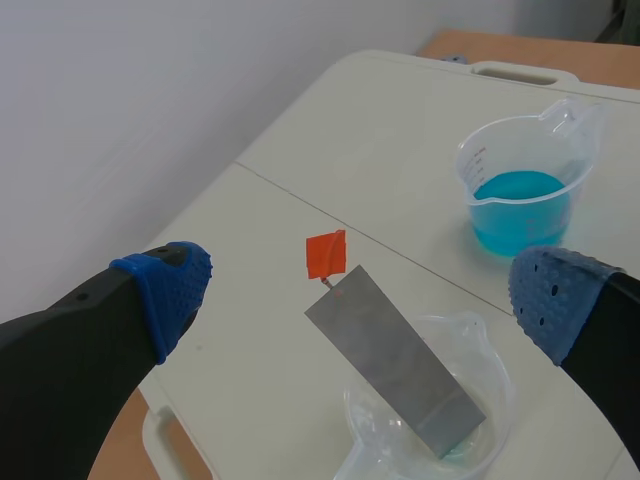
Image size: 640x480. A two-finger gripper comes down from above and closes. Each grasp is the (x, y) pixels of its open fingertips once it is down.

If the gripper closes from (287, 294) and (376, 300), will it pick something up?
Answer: No

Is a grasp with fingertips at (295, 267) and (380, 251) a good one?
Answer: Yes

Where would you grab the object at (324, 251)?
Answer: [[302, 290], [368, 244]]

